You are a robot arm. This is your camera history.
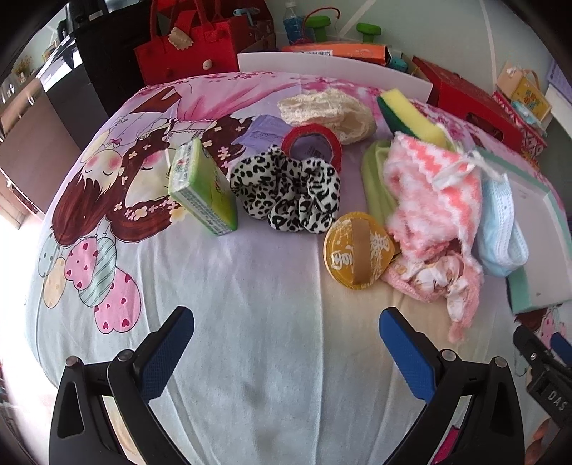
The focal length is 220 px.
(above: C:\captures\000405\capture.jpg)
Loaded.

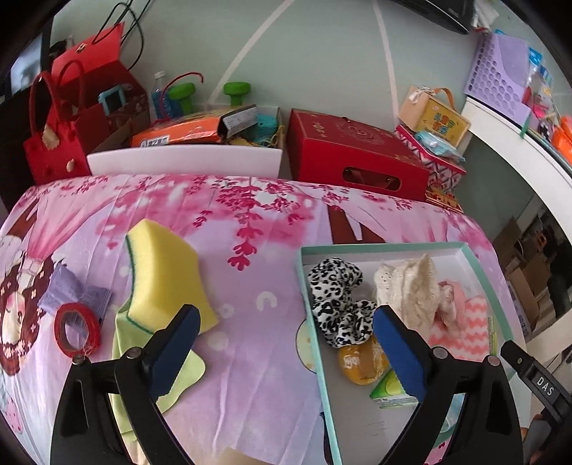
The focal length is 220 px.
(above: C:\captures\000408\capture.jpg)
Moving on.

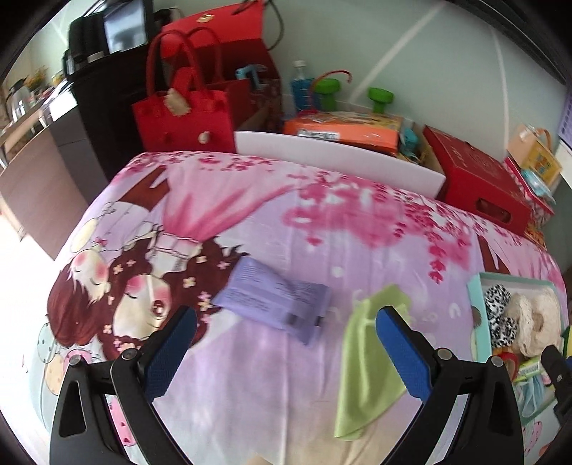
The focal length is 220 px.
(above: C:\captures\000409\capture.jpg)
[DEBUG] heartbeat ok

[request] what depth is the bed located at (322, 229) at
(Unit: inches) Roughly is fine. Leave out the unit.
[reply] 11
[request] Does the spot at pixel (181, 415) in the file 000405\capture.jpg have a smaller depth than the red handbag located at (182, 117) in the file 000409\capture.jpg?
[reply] yes
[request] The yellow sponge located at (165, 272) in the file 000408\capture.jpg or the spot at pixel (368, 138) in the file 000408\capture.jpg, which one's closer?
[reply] yellow sponge located at (165, 272) in the file 000408\capture.jpg
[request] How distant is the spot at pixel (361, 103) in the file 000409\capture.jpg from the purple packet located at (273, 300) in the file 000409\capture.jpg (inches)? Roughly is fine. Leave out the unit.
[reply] 24
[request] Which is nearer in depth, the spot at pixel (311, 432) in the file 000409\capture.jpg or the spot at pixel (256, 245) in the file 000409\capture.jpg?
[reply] spot at pixel (311, 432) in the file 000409\capture.jpg
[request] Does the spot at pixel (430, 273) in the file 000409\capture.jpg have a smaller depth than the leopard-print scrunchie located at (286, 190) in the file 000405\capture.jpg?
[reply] no
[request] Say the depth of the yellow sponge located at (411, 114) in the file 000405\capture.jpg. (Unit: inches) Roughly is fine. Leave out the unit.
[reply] 6
